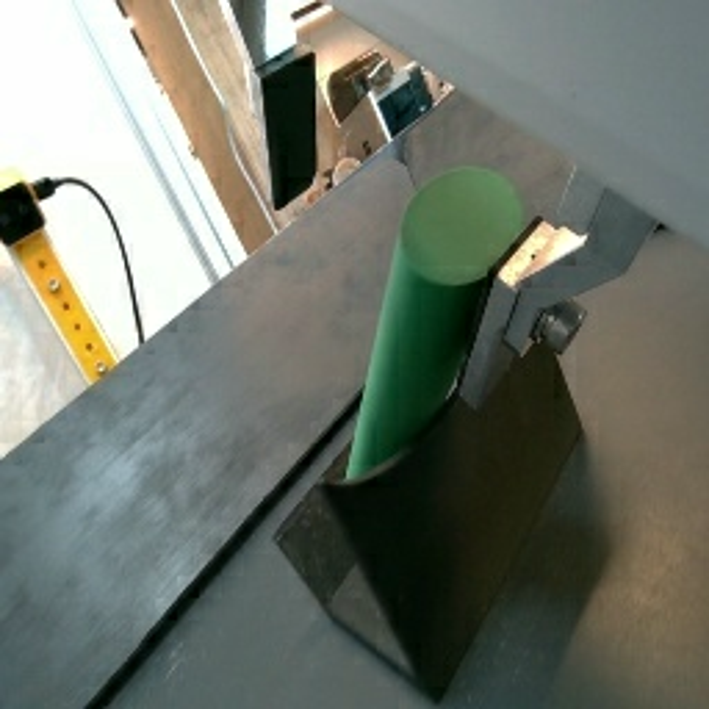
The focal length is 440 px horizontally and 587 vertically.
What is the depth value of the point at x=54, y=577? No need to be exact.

The z-distance from the camera to the point at x=54, y=577 is 33 centimeters.

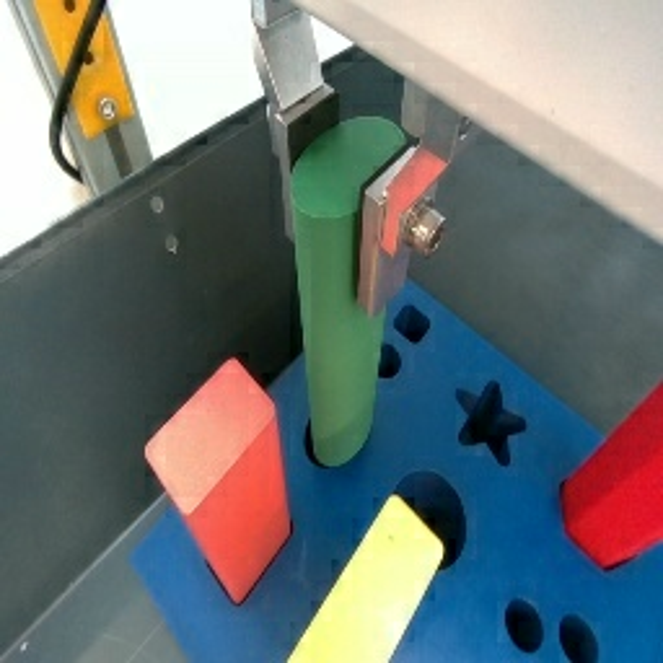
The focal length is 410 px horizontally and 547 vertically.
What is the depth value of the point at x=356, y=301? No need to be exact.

The z-distance from the camera to the point at x=356, y=301 is 15 centimeters.

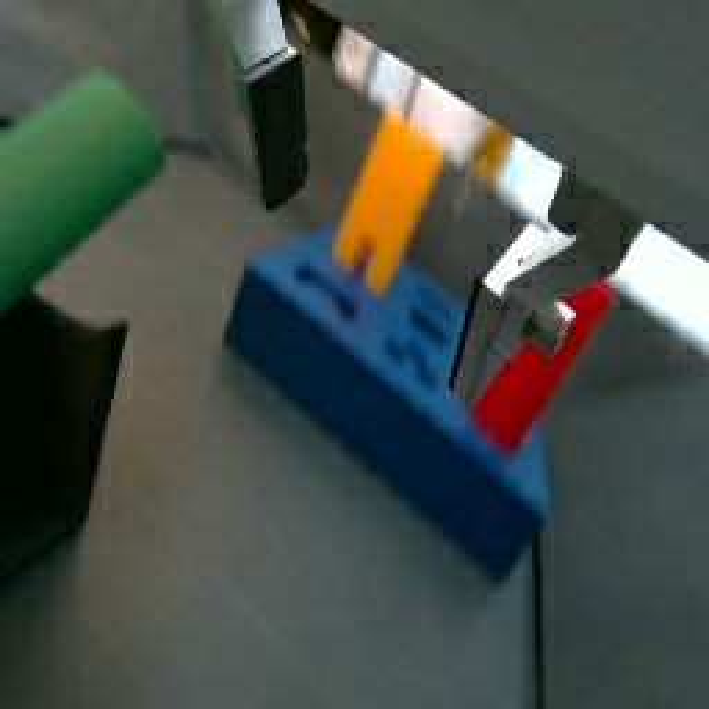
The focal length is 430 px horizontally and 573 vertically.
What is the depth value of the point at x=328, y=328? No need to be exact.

The z-distance from the camera to the point at x=328, y=328 is 28 centimeters.

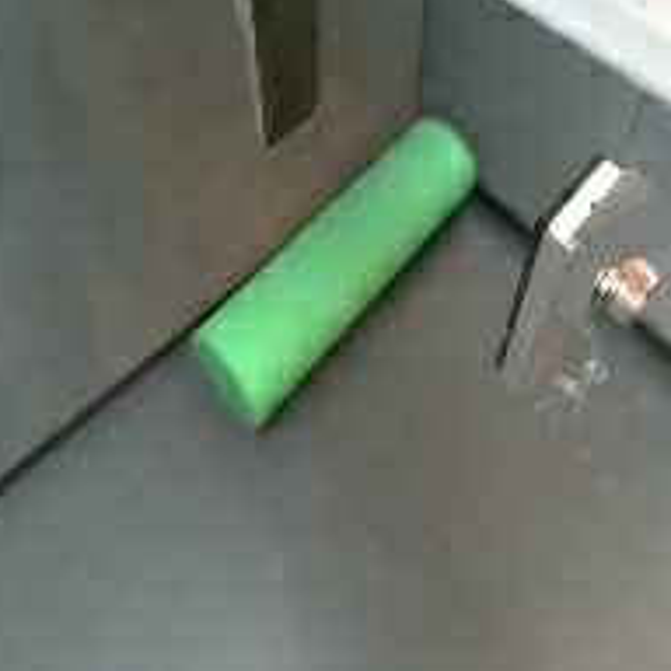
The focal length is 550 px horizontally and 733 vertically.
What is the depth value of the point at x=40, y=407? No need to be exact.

The z-distance from the camera to the point at x=40, y=407 is 22 centimeters.

